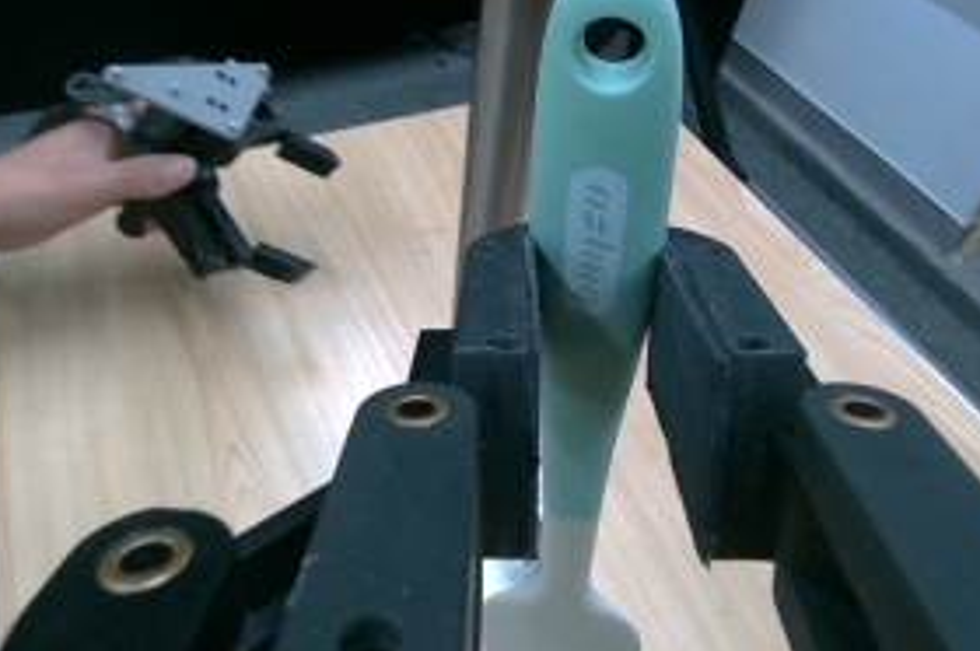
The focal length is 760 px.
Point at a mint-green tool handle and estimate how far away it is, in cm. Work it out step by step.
Location: (607, 110)
Endpoints: (533, 234), (658, 245)
Apparent size = √((658 - 533)² + (245 - 234)²) = 125 px
True size ≈ 1.6 cm
Depth = focal length · true size / apparent size = 760 · 1.6 / 125 = 9.7 cm
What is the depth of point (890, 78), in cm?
158.1
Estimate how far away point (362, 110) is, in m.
1.68
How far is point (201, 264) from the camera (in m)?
0.44
